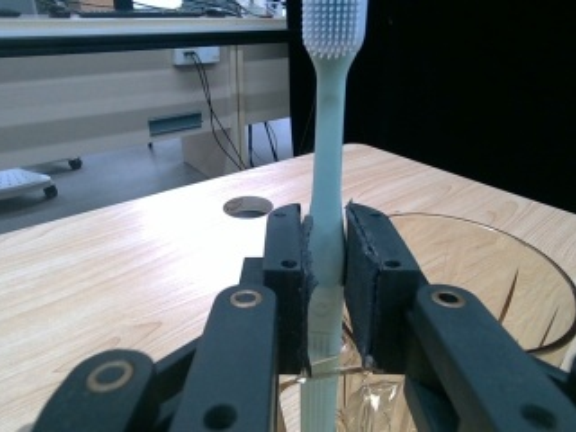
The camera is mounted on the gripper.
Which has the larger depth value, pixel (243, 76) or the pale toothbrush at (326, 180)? Pixel (243, 76).
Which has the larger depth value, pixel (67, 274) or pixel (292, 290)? Pixel (67, 274).
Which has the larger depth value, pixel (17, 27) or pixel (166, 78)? Pixel (166, 78).
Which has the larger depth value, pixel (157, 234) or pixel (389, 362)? Pixel (157, 234).
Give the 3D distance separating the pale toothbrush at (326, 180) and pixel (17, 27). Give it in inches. 44.4in.
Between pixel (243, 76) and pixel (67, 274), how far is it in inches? 56.9in.
